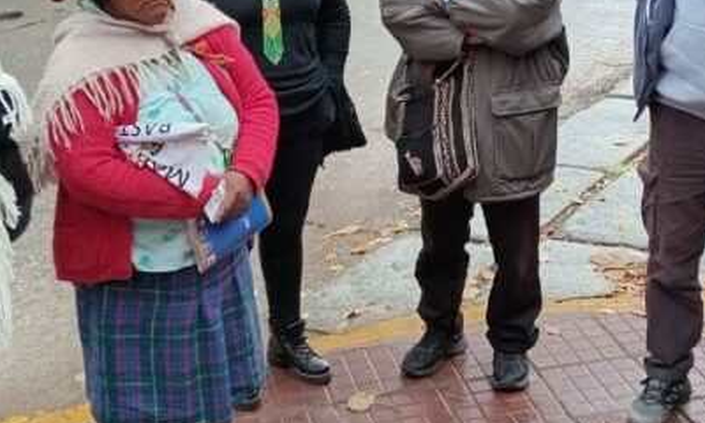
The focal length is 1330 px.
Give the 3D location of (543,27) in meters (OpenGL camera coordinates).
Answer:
(0.59, 0.57, -4.07)

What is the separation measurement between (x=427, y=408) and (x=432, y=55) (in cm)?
115

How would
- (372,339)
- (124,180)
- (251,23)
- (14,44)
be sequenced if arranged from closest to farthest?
(124,180) → (251,23) → (372,339) → (14,44)

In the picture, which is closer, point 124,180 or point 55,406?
point 124,180

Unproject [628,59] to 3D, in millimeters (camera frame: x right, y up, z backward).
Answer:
(1784, 986, -8503)

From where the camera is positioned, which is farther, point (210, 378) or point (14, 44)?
point (14, 44)

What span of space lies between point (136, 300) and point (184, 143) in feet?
1.45

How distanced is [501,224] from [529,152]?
0.28m

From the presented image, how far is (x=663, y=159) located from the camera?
4.01m

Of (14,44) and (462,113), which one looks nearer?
(462,113)

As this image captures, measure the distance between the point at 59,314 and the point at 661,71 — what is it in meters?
2.63

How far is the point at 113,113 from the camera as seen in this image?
3.37 meters

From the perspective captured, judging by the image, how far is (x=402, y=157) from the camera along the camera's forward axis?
423 centimetres

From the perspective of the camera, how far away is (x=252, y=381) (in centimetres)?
381

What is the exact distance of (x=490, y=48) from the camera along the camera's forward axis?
4.12 meters

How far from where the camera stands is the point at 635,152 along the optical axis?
6810mm

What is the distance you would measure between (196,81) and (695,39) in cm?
143

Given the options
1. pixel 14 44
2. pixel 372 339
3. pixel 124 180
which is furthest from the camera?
pixel 14 44

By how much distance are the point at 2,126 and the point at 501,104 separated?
65.4 inches

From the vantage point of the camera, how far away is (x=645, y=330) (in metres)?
4.60

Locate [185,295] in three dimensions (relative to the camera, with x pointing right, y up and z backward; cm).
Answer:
(-43, -22, -354)

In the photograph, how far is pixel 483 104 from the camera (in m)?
4.14

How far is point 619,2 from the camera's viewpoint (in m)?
10.1
